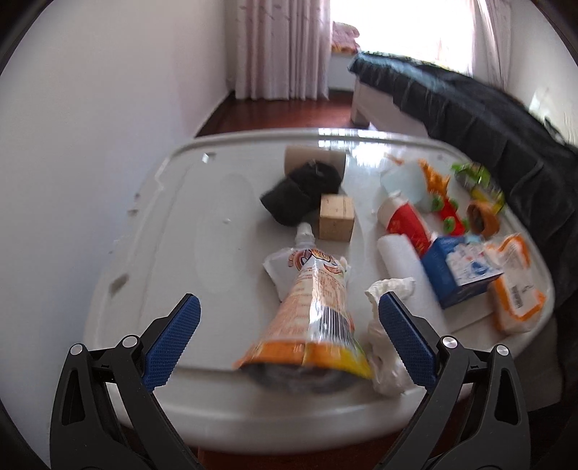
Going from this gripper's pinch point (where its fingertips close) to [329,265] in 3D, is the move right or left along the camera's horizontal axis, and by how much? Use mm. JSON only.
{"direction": "right", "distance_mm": 26}

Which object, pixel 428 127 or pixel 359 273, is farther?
pixel 428 127

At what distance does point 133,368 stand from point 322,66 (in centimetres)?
209.8

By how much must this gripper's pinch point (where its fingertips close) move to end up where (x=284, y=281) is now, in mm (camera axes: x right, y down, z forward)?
(-5, 3, 45)

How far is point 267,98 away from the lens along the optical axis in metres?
1.671

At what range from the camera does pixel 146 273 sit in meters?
0.187

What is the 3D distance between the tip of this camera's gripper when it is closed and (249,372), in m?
0.074

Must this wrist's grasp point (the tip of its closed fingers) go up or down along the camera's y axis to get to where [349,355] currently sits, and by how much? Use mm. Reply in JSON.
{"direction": "down", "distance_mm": 21}

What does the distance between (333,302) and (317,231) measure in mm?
123

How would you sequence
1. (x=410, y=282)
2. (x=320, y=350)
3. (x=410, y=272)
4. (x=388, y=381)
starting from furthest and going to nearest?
(x=410, y=272)
(x=410, y=282)
(x=388, y=381)
(x=320, y=350)

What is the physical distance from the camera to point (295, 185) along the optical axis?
0.223 meters

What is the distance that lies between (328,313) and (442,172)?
0.376 meters

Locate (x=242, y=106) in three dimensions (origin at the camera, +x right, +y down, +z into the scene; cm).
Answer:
(-40.0, -106.5, 160.3)

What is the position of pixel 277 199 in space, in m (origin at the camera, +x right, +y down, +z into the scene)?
(-0.014, -0.035, 0.220)

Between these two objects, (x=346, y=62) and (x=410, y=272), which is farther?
(x=346, y=62)

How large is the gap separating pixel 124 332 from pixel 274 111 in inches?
67.29

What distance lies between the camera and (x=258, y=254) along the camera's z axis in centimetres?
21.1

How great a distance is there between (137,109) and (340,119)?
1336 mm

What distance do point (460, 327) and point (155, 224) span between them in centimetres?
34.8

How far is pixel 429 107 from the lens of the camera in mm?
518

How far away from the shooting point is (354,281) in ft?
0.635

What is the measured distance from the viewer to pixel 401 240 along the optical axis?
19.7 cm

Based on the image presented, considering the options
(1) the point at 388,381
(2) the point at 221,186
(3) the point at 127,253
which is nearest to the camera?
(1) the point at 388,381

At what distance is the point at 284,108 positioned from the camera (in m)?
1.556

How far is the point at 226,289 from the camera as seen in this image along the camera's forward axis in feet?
0.606

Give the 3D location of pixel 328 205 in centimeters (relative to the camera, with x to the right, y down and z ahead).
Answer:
(3.7, -2.9, 21.6)

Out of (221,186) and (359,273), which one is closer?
(359,273)
